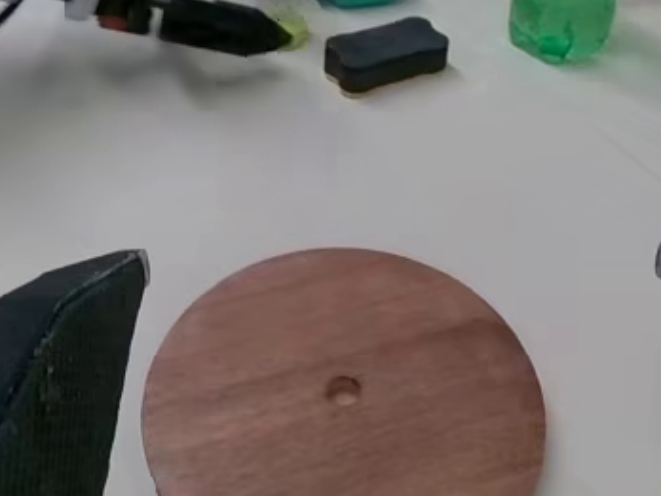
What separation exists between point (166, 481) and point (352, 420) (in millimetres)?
65

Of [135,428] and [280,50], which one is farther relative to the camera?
[280,50]

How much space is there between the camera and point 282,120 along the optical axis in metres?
0.41

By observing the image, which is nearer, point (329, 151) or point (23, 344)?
point (23, 344)

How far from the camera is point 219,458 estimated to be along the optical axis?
252 mm

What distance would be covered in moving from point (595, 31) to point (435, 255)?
209 mm

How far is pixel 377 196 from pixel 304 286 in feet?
0.25

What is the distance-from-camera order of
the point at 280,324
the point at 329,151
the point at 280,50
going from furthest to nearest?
the point at 280,50
the point at 329,151
the point at 280,324

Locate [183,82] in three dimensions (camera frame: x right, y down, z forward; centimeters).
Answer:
(-8.4, -9.5, 42.5)

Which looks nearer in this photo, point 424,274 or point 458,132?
point 424,274

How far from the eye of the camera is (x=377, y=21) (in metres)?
0.49

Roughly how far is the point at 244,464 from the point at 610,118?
286mm

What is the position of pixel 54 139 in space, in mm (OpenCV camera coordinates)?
(-143, -56, 384)

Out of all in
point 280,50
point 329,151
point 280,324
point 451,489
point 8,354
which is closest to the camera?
point 8,354

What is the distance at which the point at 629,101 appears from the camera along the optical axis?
0.43 meters

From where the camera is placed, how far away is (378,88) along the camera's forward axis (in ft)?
1.41

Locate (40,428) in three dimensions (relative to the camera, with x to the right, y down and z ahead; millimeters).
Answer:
(-26, 16, 69)

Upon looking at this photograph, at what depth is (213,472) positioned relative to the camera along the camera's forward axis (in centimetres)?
24.9

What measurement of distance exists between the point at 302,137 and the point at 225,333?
0.468ft

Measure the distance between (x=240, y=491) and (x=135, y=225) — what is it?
5.65 inches

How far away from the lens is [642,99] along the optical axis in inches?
16.94

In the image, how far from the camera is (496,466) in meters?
0.25

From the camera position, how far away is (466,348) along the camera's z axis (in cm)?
28.5
